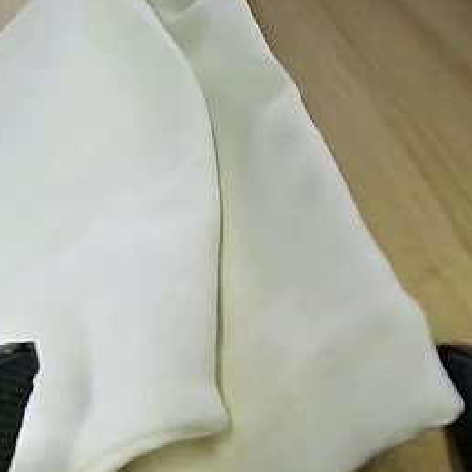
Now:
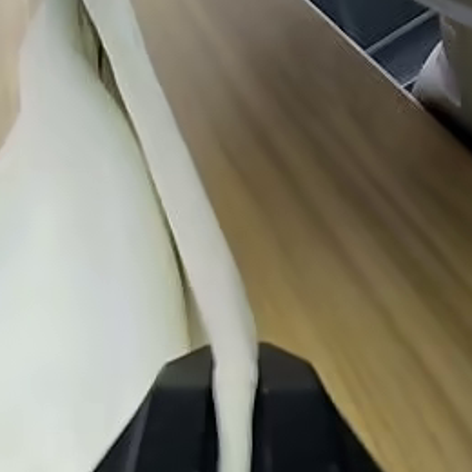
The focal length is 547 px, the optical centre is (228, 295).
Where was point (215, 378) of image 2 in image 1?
moved
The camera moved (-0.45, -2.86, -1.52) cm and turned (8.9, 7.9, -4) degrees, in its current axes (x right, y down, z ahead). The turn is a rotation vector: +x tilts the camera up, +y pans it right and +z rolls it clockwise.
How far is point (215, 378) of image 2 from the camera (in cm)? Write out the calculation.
Match in image 1: it moved, so can't triangulate
Depth by eye ≈ 8.0 cm
